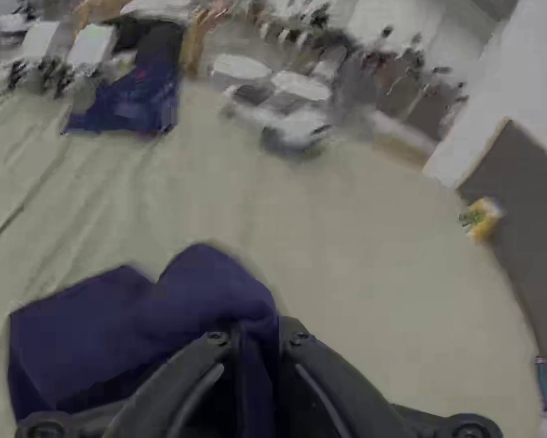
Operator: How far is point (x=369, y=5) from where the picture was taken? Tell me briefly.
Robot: 5.18 m from the camera.
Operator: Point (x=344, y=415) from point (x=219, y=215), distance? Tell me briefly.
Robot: approx 0.43 m
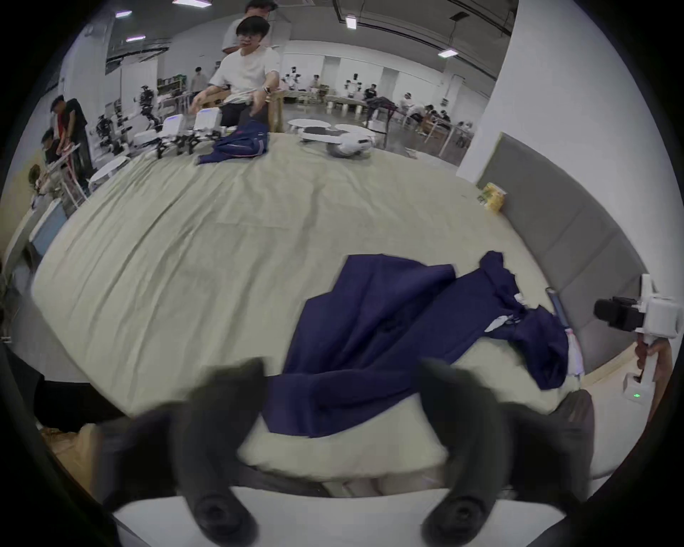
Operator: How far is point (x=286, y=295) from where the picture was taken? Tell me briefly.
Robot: 0.29 m from the camera.
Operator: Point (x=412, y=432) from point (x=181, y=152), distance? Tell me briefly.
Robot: approx 1.13 m
